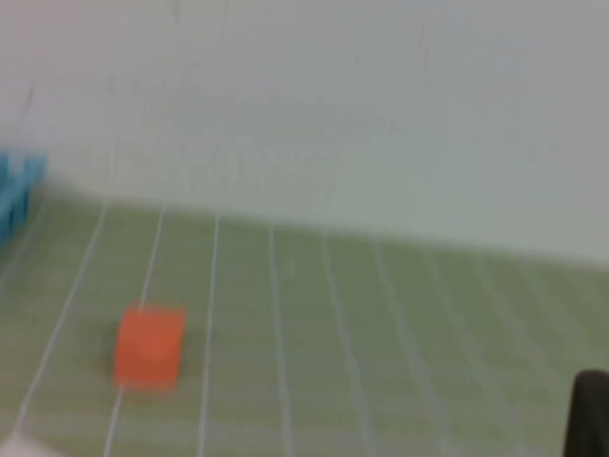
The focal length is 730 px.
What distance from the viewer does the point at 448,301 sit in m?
0.63

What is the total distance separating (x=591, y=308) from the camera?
661 millimetres

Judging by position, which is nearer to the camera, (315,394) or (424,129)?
(315,394)

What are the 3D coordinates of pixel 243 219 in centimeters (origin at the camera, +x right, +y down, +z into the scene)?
(-5.8, -0.9, 69.6)

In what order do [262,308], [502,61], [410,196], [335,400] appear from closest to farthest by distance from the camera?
1. [335,400]
2. [262,308]
3. [502,61]
4. [410,196]

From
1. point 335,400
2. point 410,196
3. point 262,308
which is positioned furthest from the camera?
point 410,196

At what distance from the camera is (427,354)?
1.801 feet

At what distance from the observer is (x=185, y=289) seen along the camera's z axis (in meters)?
0.57

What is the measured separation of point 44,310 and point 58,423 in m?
0.12

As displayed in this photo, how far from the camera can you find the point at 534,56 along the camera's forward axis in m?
0.63

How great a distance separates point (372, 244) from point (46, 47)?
33.5 centimetres

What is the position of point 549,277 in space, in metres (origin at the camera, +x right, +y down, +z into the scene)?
(0.236, 0.047, 0.703)

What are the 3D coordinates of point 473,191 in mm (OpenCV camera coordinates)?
(160, -35, 691)

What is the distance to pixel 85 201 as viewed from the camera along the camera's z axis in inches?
26.54

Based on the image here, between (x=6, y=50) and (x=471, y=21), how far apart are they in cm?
38.7

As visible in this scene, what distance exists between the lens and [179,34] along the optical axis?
610 millimetres

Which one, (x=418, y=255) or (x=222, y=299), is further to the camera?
(x=418, y=255)

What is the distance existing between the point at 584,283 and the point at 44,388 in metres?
0.50

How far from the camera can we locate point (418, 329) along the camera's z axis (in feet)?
1.90

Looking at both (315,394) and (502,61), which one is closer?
(315,394)

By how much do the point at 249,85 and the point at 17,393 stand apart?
1.044 feet

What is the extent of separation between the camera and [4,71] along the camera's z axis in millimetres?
622

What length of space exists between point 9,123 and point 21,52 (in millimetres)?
66
